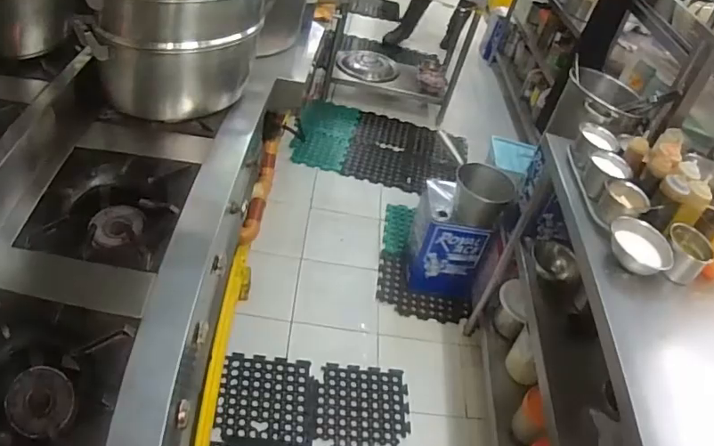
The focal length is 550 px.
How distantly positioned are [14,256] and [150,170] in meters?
0.324

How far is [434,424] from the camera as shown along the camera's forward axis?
5.176 feet

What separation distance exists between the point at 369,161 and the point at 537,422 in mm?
1525

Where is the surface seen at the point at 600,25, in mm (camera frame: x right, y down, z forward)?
(794, -683, 1625)

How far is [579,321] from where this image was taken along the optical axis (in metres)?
1.324

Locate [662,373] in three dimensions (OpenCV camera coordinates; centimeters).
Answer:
(54.3, 26.9, 84.5)

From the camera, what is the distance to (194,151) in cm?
119.9

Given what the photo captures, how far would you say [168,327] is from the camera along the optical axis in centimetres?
78.9

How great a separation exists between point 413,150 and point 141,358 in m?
2.064

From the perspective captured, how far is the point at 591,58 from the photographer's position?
1702 mm

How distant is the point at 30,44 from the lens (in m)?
1.061

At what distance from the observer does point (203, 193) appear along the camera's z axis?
40.54 inches

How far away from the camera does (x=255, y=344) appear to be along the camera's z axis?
1695 millimetres

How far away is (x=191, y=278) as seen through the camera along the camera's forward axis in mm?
866

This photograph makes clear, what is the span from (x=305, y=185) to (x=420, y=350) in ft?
2.861

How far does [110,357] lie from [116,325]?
0.173ft

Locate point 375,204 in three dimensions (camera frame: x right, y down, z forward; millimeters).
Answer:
(77, -77, 2276)
